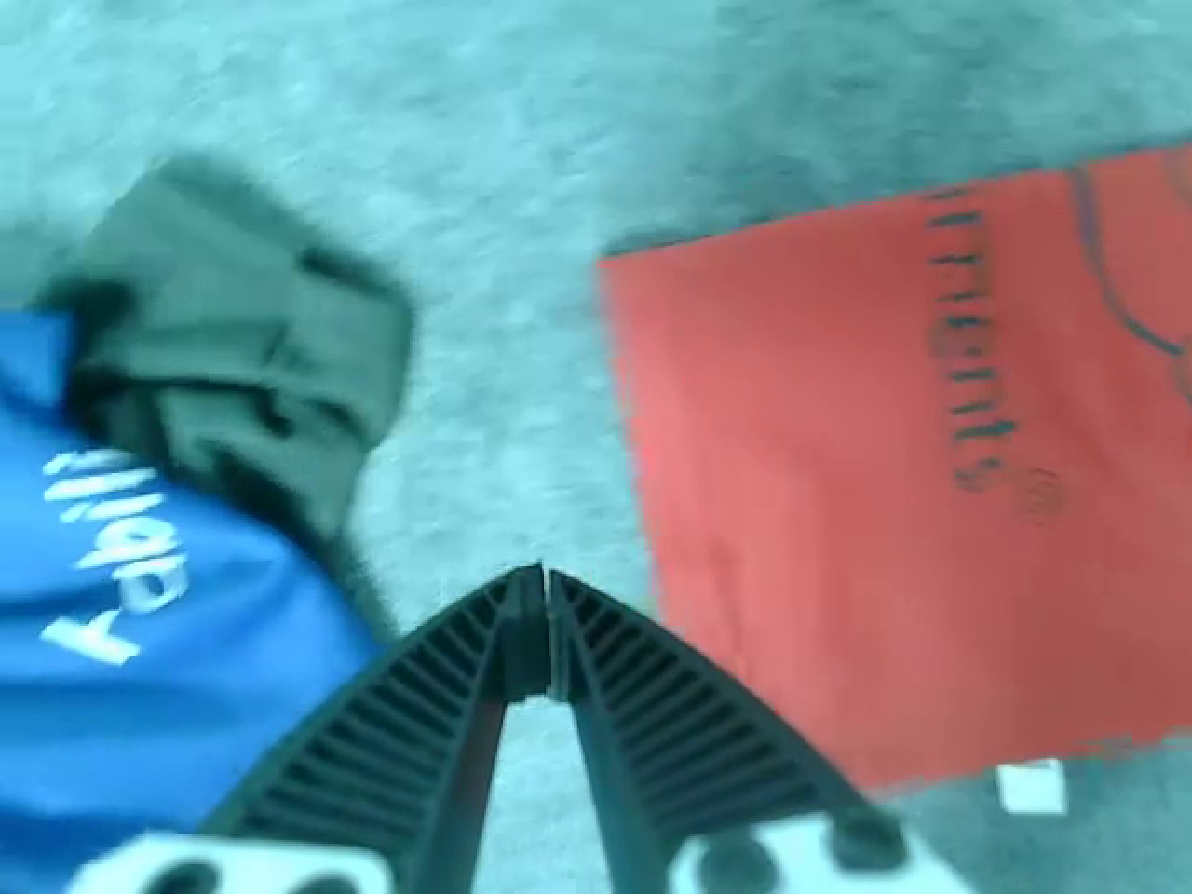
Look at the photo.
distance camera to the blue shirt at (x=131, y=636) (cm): 19.4
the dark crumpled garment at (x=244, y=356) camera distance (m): 0.203
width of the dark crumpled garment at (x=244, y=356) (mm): 85
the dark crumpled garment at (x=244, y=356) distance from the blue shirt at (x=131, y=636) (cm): 6.9
